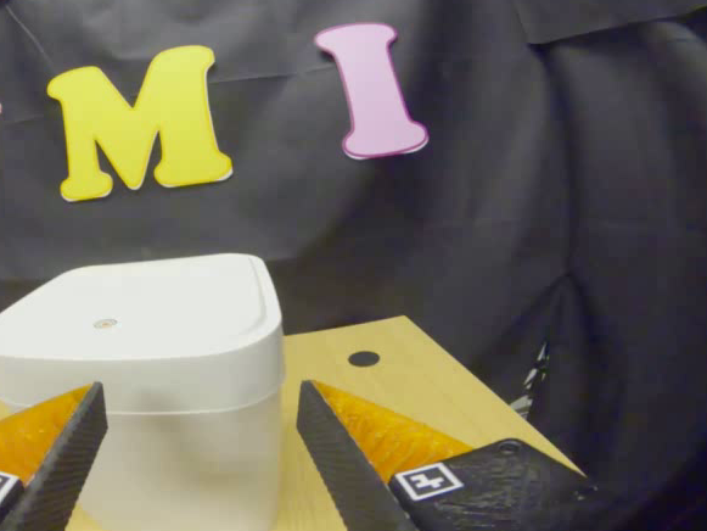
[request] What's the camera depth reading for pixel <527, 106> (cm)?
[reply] around 74.0 cm
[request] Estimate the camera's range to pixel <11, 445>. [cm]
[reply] around 7.1 cm
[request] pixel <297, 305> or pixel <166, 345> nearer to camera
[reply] pixel <166, 345>
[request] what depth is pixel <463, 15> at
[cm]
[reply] around 66.3 cm
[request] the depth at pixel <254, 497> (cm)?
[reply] around 24.4 cm
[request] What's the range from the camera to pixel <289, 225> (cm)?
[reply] around 72.0 cm
